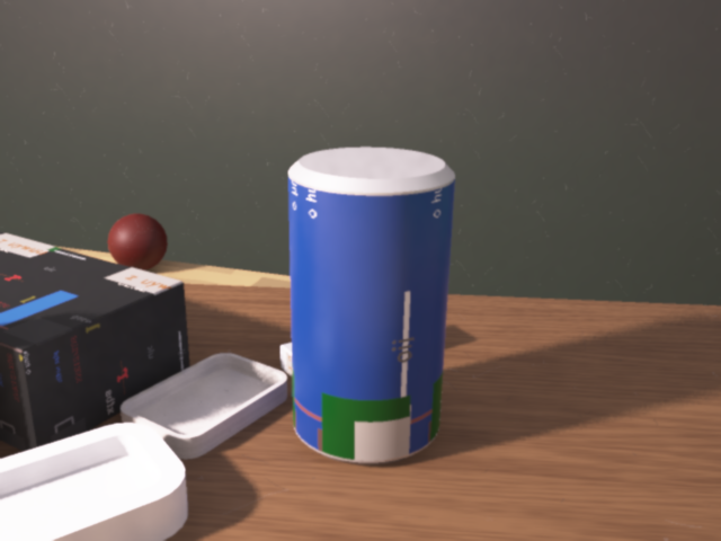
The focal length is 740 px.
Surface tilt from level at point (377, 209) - 90°
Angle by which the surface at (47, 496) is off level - 0°
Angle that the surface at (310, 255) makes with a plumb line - 0°
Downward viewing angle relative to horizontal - 21°
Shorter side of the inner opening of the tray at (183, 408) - 43 millimetres
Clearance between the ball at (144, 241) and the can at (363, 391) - 201 millimetres
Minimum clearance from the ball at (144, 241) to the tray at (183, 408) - 150 millimetres
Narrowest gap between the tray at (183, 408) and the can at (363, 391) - 12 millimetres
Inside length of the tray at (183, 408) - 65 millimetres
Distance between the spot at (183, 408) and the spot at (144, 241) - 185 millimetres
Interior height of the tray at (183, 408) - 8 millimetres
